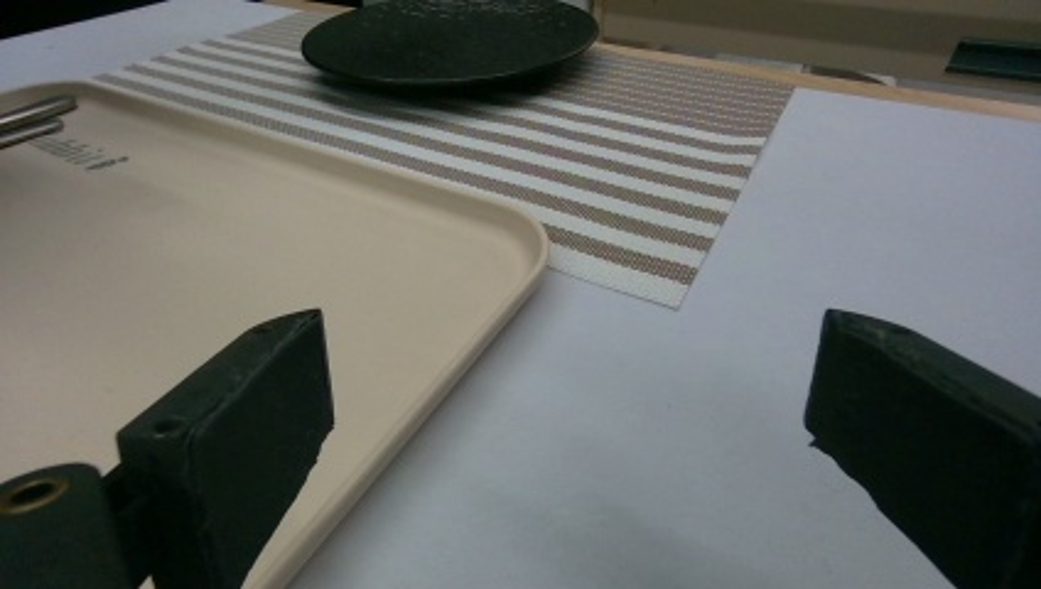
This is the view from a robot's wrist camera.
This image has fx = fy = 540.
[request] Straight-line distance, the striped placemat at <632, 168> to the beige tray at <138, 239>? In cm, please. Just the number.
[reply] 22.8
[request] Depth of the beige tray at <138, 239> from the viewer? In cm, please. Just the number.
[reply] 22.8
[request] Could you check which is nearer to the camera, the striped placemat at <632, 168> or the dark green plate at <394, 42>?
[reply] striped placemat
